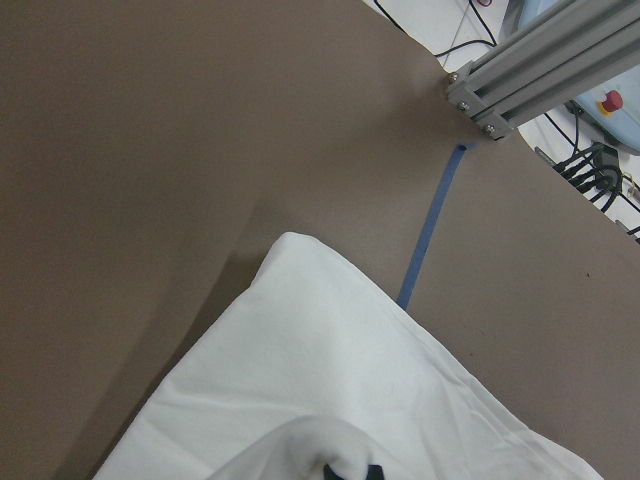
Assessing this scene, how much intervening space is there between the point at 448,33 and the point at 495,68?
0.273 metres

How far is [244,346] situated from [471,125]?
280 millimetres

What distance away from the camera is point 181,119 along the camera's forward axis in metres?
0.289

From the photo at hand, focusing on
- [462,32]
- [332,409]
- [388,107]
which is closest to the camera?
[332,409]

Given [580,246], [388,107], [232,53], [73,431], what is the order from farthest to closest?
[580,246] → [388,107] → [232,53] → [73,431]

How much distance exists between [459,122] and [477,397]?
0.229 meters

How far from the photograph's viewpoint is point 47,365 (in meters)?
0.228

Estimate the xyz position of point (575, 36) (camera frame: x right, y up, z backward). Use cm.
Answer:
(17.2, 13.9, -31.1)

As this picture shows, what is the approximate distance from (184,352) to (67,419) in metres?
0.063

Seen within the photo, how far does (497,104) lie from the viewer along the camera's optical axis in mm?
384

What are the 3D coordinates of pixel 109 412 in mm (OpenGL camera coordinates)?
(-107, -86, -236)

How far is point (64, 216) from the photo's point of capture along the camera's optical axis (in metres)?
0.246

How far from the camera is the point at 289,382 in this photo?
282 millimetres

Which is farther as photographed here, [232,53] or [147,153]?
[232,53]

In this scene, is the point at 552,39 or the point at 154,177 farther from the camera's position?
the point at 552,39

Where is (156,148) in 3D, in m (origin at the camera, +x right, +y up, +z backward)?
(-0.098, 0.056, -0.278)

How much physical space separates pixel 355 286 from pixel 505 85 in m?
0.201

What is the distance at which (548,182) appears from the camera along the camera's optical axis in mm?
449

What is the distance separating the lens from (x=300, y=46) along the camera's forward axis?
0.345 m

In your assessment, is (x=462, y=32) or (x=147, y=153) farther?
(x=462, y=32)

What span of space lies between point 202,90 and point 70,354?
0.576 ft

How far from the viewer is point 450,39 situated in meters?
0.594

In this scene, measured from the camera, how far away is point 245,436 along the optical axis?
26.2 cm
